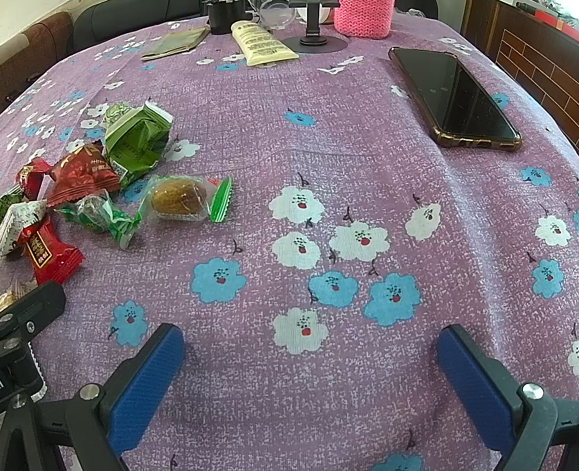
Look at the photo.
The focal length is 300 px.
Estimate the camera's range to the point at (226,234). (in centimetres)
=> Roughly 14.5 centimetres
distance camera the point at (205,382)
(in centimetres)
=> Roughly 10.3 centimetres
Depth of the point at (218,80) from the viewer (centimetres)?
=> Roughly 25.3 centimetres
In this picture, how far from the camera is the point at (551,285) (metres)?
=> Roughly 0.104 metres
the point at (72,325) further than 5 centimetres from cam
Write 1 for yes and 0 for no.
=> 1
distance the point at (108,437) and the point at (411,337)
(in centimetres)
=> Roughly 10.9 centimetres
